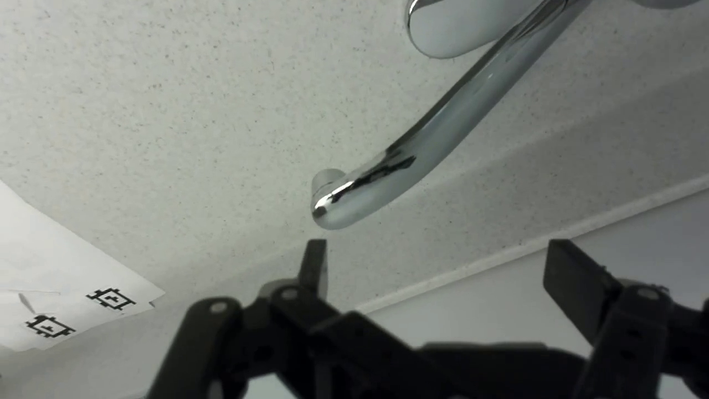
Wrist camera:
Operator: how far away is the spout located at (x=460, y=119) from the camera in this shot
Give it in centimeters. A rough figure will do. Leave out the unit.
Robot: 19
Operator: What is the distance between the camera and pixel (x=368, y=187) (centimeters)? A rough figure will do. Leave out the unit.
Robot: 20
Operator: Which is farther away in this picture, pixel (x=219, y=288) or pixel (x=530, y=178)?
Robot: pixel (x=219, y=288)
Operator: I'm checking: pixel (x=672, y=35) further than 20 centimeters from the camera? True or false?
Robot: true
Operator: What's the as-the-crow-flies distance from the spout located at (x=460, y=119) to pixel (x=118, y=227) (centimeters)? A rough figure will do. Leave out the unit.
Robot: 34
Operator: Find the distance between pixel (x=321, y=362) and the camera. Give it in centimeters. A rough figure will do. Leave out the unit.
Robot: 9
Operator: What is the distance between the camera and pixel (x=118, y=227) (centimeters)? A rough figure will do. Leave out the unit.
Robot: 39
